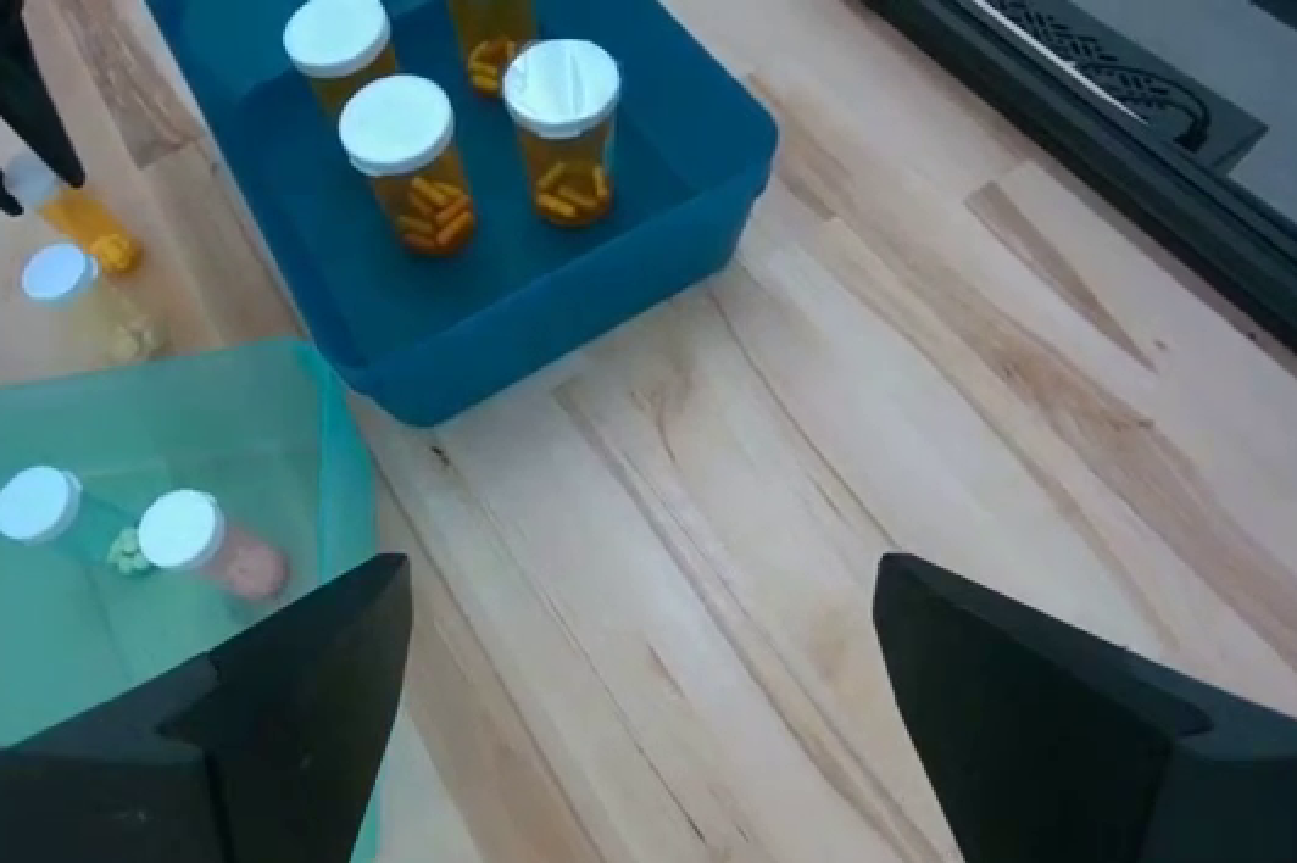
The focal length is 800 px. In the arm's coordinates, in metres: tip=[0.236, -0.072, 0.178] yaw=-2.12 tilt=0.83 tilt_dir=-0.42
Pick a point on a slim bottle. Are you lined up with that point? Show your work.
Slim bottle: at (191, 539)
Spot straight below the gripper: (665, 739)
Error right in the picture ≈ -0.146 m
Error up in the picture ≈ 0.054 m
Picture right, in the arm's axes = (cos(yaw), sin(yaw)) = (cos(-2.12), sin(-2.12)) = (-0.522, -0.853)
Picture up, in the arm's axes = (-sin(yaw), cos(yaw)) = (0.853, -0.522)
Move = error right × picture right + error up × picture up = -0.146 × (-0.522, -0.853) + 0.054 × (0.853, -0.522) = (0.122, 0.096) m
New position = tip + move = (0.236, -0.072) + (0.122, 0.096) = (0.358, 0.024) m
Length of the move = √(0.122² + 0.096²) = 0.155 m
Lined up (within 0.02 m)? 0.155 ≥ 0.02, so no
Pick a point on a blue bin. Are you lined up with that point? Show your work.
Blue bin: at (422, 357)
Spot straight below the gripper: (665, 739)
Error right in the picture ≈ -0.076 m
Error up in the picture ≈ 0.118 m
Picture right, in the arm's axes = (cos(yaw), sin(yaw)) = (cos(-2.12), sin(-2.12)) = (-0.522, -0.853)
Picture up, in the arm's axes = (-sin(yaw), cos(yaw)) = (0.853, -0.522)
Move = error right × picture right + error up × picture up = -0.076 × (-0.522, -0.853) + 0.118 × (0.853, -0.522) = (0.140, 0.003) m
New position = tip + move = (0.236, -0.072) + (0.140, 0.003) = (0.376, -0.069) m
Length of the move = √(0.140² + 0.003²) = 0.140 m
Lined up (within 0.02 m)? 0.140 ≥ 0.02, so no
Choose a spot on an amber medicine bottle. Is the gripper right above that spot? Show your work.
Amber medicine bottle: at (352, 45)
Spot straight below the gripper: (665, 739)
Error right in the picture ≈ -0.115 m
Error up in the picture ≈ 0.268 m
Picture right, in the arm's axes = (cos(yaw), sin(yaw)) = (cos(-2.12), sin(-2.12)) = (-0.522, -0.853)
Picture up, in the arm's axes = (-sin(yaw), cos(yaw)) = (0.853, -0.522)
Move = error right × picture right + error up × picture up = -0.115 × (-0.522, -0.853) + 0.268 × (0.853, -0.522) = (0.289, -0.042) m
New position = tip + move = (0.236, -0.072) + (0.289, -0.042) = (0.525, -0.114) m
Length of the move = √(0.289² + (-0.042)²) = 0.292 m
Lined up (within 0.02 m)? 0.292 ≥ 0.02, so no
